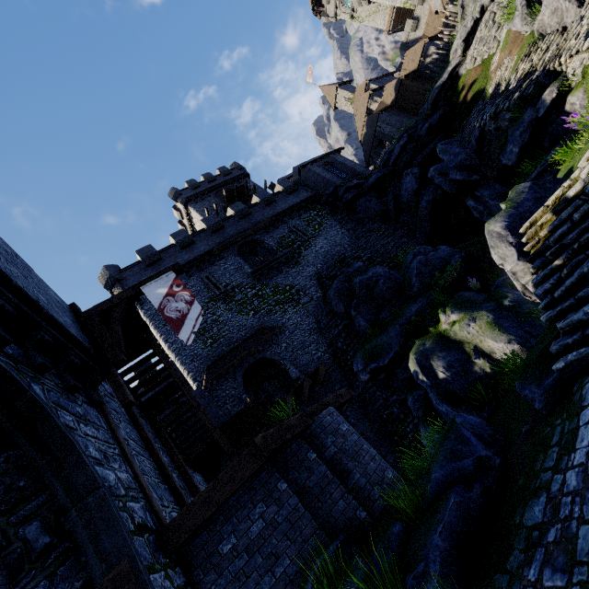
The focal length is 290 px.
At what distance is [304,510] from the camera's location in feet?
19.9

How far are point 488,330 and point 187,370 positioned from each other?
16336mm

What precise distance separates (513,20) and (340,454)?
22941 millimetres

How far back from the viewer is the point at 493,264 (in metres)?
15.3

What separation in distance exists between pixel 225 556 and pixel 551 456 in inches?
231

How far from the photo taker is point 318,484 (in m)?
6.60

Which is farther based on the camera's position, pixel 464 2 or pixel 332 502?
pixel 464 2

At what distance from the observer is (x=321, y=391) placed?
17.8m

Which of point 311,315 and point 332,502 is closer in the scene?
point 332,502

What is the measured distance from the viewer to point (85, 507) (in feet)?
12.6

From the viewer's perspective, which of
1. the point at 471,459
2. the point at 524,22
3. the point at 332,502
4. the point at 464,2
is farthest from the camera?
the point at 464,2

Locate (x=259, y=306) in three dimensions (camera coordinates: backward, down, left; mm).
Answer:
(-21672, 914, 2540)

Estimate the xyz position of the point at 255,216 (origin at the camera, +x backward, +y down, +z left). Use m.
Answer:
(-27.48, -7.26, 3.65)

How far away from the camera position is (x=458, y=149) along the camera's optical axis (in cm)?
1995

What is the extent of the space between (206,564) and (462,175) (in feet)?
77.0

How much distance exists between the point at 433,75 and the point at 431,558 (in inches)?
1759

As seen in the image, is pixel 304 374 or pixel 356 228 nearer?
pixel 304 374

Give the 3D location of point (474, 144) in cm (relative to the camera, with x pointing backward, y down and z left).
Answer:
(-1742, -885, -1064)

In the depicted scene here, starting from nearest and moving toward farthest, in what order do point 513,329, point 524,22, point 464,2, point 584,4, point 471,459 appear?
point 471,459 → point 513,329 → point 584,4 → point 524,22 → point 464,2

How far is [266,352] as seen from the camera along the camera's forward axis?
19.4 m

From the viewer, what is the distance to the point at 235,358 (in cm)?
1839

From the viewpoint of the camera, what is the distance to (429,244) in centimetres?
2472

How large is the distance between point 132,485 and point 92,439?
125 centimetres
